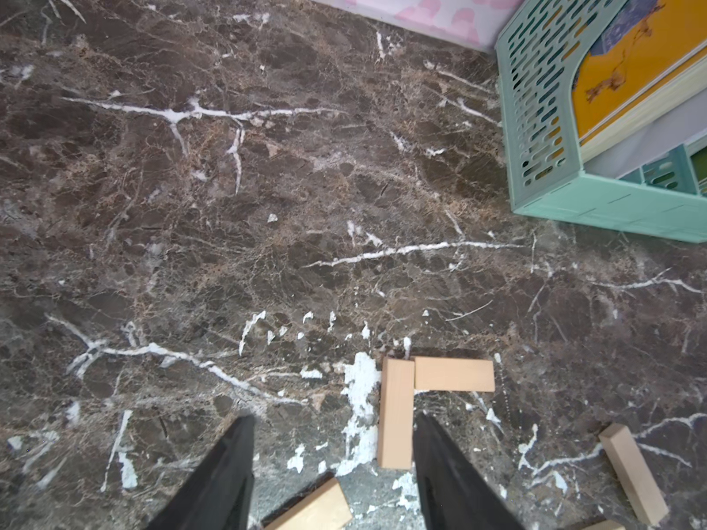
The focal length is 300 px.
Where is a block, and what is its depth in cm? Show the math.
Position in the image: (399, 370)
Endpoints: (379, 412), (413, 414)
Span in pixels = √((413 - 379)² + (414 - 412)²) = 34 px
True span ≈ 3.3 cm
Depth = focal length · true span / span in pixels = 300 · 3.3 / 34 = 29.1 cm
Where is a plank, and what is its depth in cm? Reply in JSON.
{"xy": [440, 374], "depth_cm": 29.3}
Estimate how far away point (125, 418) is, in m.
0.24
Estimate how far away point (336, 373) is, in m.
0.28
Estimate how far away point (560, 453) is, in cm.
32.0
